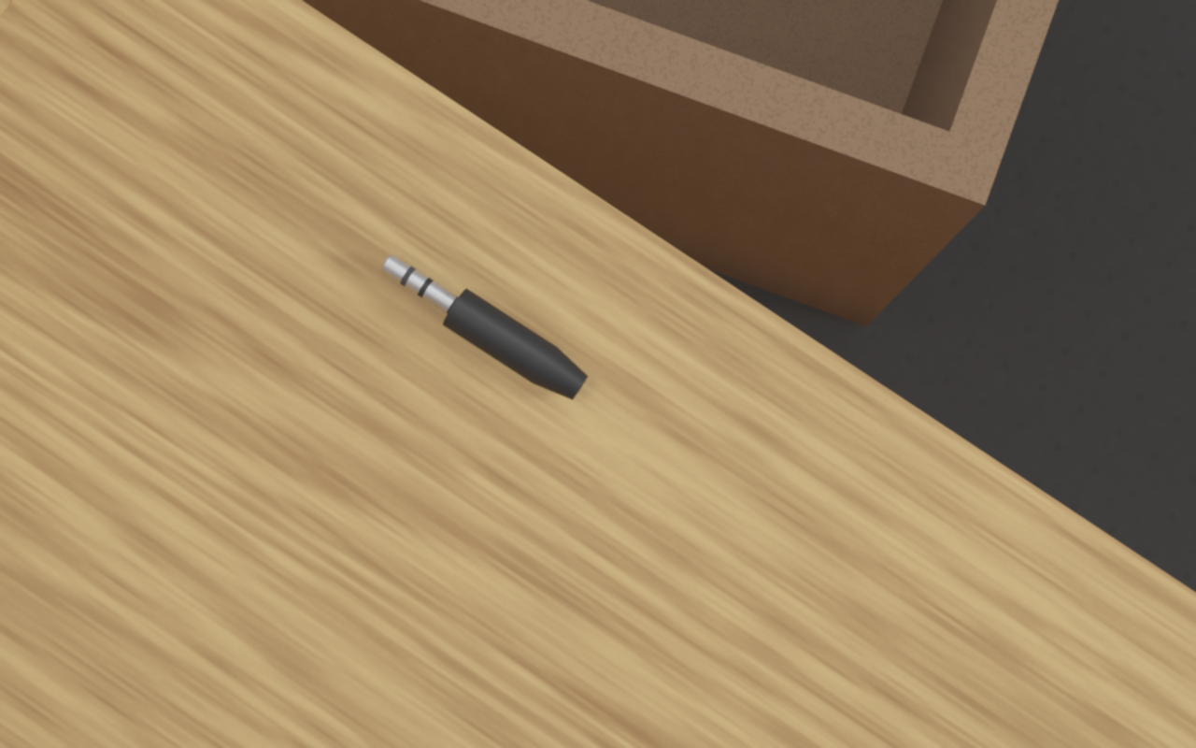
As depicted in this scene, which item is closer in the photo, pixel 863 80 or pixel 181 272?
pixel 181 272

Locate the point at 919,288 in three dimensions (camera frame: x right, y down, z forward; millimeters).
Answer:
(96, -25, 698)

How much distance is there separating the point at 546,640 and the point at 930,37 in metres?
0.354

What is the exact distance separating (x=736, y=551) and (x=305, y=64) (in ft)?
0.360

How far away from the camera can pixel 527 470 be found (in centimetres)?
39.2

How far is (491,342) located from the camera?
38.7cm

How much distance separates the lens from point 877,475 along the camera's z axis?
0.391m

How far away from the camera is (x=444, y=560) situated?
1.281 ft

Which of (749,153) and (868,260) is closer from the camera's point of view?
(749,153)

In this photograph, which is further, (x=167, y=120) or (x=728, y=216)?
(x=728, y=216)

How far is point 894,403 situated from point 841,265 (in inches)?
8.61

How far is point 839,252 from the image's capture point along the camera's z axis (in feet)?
1.942

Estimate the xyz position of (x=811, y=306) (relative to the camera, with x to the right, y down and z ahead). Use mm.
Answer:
(63, -20, 697)

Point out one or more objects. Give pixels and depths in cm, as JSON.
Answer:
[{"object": "plug", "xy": [493, 332], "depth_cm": 38.6}]

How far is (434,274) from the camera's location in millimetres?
395

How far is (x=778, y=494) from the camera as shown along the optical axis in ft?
1.284

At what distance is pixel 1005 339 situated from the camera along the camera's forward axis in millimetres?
696
